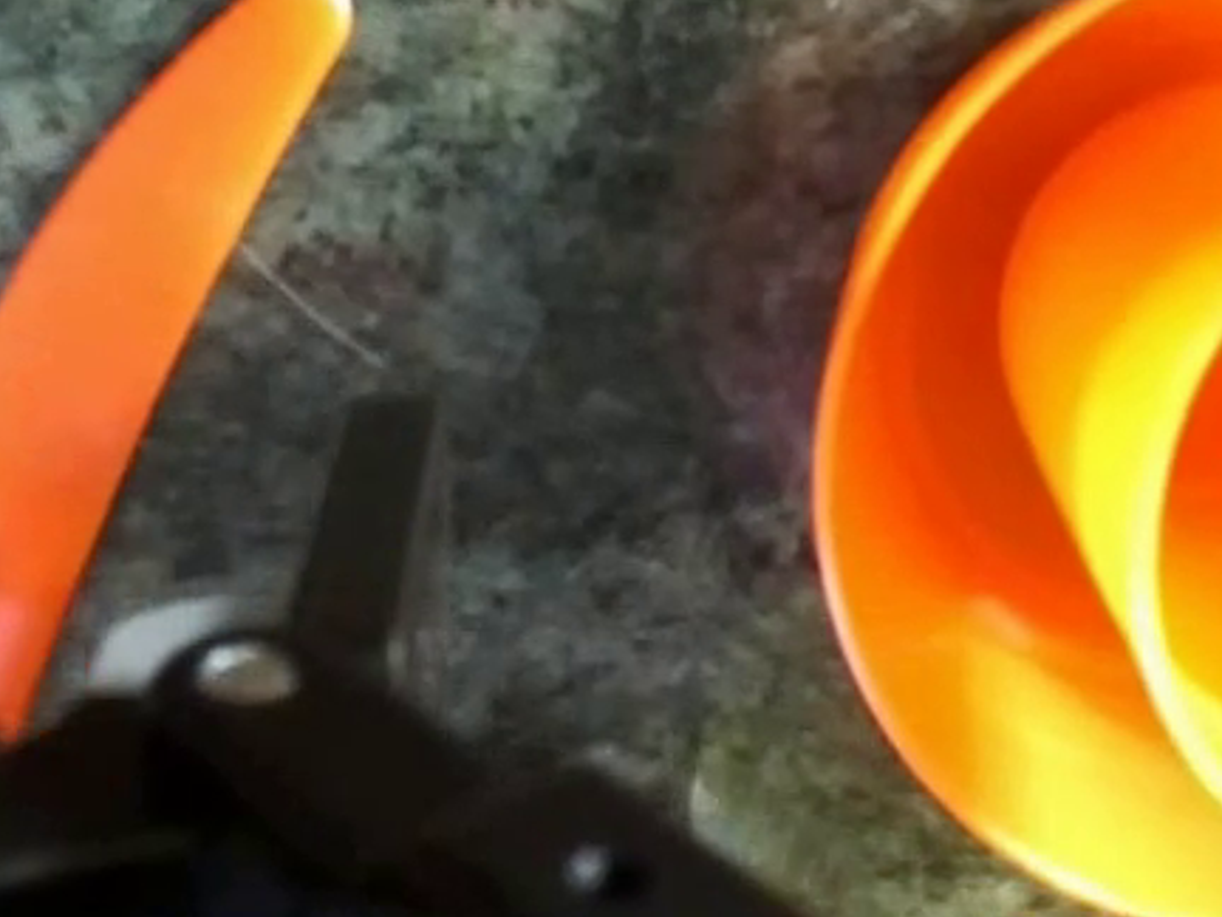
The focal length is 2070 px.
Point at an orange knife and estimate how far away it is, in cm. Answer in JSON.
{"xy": [100, 324], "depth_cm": 25.4}
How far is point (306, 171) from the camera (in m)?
0.254
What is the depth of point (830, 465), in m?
0.218
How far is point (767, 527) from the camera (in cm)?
27.1
